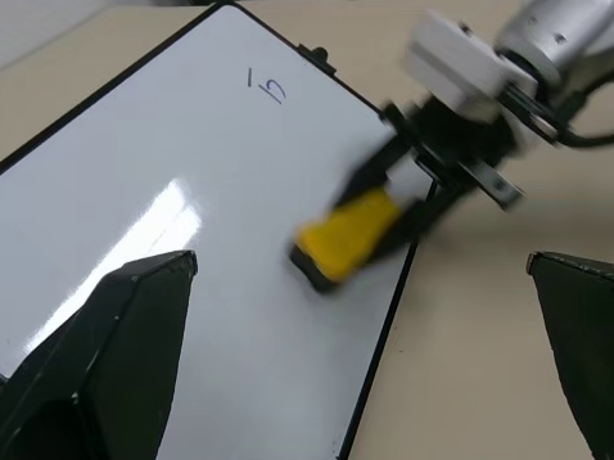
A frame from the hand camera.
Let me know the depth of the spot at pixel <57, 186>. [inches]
I'd say 9.0 inches.
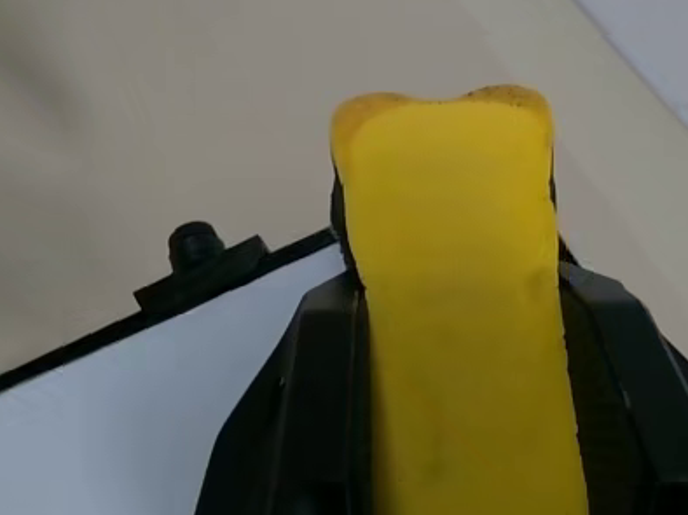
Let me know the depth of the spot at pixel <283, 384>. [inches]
I'd say 2.9 inches.
